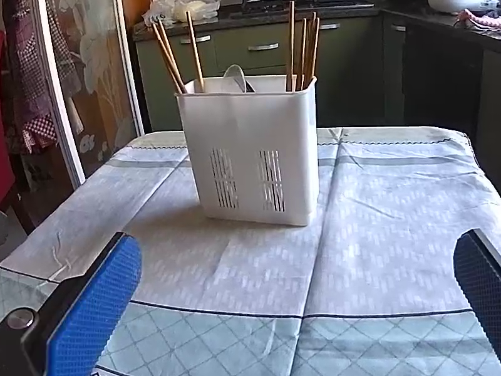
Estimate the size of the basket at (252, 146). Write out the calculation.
Actual span: about 14.0 cm
Edge pixels: (188, 153), (316, 149)
Span in the image = sqrt((316 - 188)^2 + (153 - 149)^2) = 128 px
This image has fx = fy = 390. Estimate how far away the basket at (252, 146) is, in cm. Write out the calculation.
Depth = focal length * actual span / span in the image = 390 * 14.0 / 128 = 42.7 cm
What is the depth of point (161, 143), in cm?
67.5
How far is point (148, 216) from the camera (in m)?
0.461
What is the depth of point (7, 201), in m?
1.121
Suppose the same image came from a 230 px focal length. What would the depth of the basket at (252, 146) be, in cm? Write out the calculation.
Depth = focal length * actual span / span in the image = 230 * 14.0 / 128 = 25.2 cm
